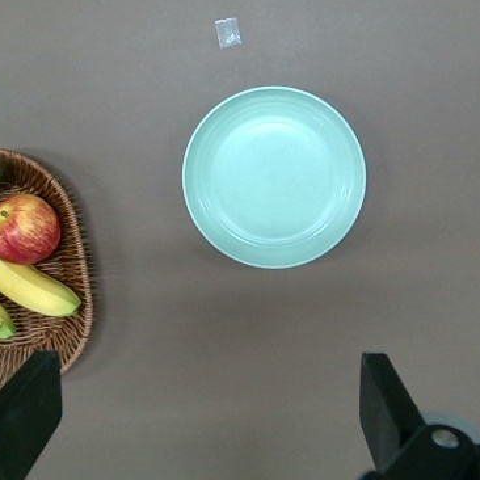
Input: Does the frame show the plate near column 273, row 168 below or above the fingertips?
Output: above
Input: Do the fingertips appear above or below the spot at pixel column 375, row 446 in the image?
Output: above
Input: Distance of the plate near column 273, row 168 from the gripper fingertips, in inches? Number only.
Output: 16.1
